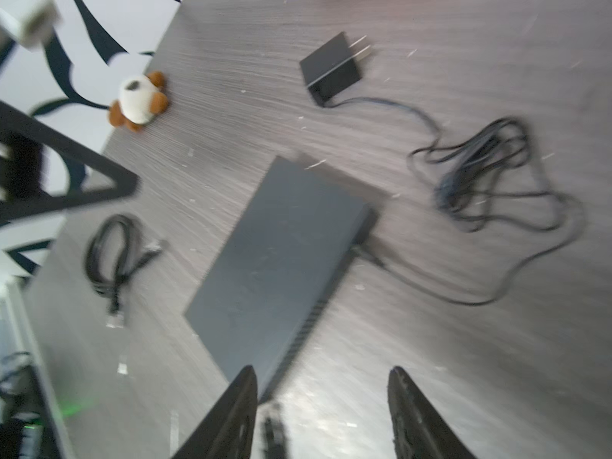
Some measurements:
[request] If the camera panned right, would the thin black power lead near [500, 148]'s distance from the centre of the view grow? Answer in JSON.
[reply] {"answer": "no"}
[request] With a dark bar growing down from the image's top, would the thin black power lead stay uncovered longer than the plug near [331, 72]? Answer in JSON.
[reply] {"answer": "yes"}
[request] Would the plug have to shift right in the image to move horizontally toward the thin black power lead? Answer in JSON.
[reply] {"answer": "yes"}
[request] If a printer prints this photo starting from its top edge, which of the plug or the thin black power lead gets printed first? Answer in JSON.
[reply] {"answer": "the plug"}
